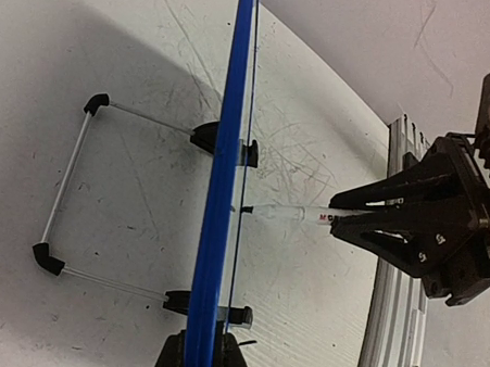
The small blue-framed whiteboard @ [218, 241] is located 3.8 centimetres from the end effector's fingertips.
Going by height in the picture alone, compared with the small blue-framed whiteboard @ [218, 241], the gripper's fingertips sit lower.
